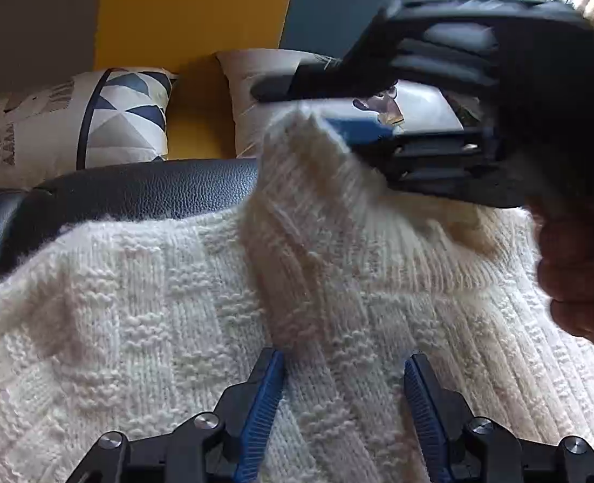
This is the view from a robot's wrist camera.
Need depth of the spot at pixel (x=227, y=409) from the camera.
1: 0.083 m
2: 0.057 m
1
How far does the camera sit from the spot at pixel (x=206, y=165)?
1: 0.096 m
2: 0.207 m
2
Distance from camera to the spot at pixel (x=115, y=137): does it exceed 0.86 m?
1: No
2: Yes
1
Let me check the distance from the spot at pixel (x=231, y=341) to the spot at pixel (x=206, y=165).
1: 0.201 m
2: 0.129 m
2
dist the spot at pixel (x=398, y=360) to the spot at pixel (x=62, y=273)?
1: 0.273 m
2: 0.067 m
3: 0.135 m
3
What's the length of the vector from the spot at pixel (x=227, y=409) to the spot at pixel (x=115, y=137)?
1: 0.405 m
2: 0.261 m
1
From this vantage point, how far off is the spot at pixel (x=62, y=273)?
1: 0.022 m
2: 0.103 m
3: 0.010 m
4: 0.048 m
2
For this image, determine the depth of the spot at pixel (x=231, y=341).
1: 0.054 m
2: 0.025 m
3: 0.253 m
4: 0.116 m
4
